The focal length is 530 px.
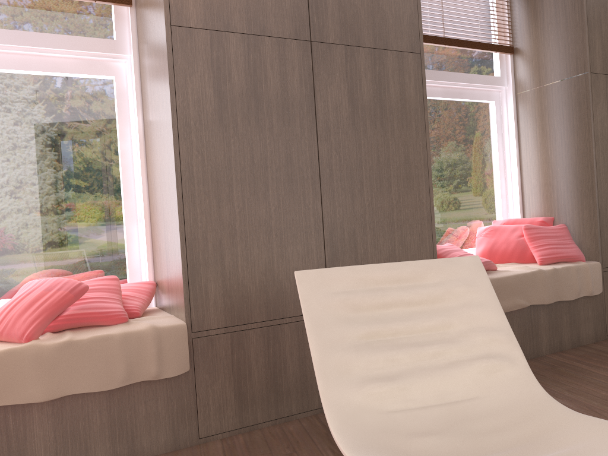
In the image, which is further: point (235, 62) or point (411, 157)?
point (411, 157)

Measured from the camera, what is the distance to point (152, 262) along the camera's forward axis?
9.11 ft

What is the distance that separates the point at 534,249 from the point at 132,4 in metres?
2.90

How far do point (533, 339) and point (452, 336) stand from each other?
176 centimetres

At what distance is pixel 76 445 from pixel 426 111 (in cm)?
230

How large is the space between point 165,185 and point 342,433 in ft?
4.74

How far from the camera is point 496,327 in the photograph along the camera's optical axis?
176 centimetres

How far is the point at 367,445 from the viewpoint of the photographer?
139cm

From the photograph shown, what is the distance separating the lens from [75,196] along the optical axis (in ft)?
8.94

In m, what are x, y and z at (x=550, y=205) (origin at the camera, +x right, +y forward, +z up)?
(1.80, 3.85, 0.17)

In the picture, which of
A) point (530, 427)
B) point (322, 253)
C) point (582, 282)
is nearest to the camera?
point (530, 427)

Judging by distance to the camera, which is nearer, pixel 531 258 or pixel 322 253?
pixel 322 253

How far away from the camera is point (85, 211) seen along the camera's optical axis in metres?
2.75

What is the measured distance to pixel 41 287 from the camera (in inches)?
87.8

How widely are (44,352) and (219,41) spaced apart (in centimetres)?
147

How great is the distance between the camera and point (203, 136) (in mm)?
2301

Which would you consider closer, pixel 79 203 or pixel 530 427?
pixel 530 427

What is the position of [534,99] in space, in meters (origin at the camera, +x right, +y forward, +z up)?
(1.71, 3.91, 0.96)

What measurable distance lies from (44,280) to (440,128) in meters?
2.82

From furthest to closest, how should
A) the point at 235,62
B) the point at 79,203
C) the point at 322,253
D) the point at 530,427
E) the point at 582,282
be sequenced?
the point at 582,282, the point at 79,203, the point at 322,253, the point at 235,62, the point at 530,427

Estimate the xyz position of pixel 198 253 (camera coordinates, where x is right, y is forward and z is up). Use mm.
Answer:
(-458, 2278, -112)

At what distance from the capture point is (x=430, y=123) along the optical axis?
382 centimetres

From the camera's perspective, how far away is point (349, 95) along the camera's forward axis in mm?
2652
